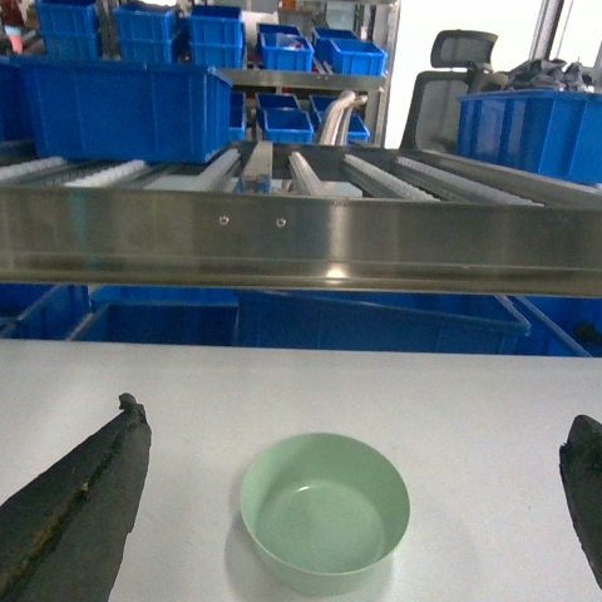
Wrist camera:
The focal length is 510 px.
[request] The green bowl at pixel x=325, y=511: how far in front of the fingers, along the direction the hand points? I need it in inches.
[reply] About 7.4 inches, forward only.
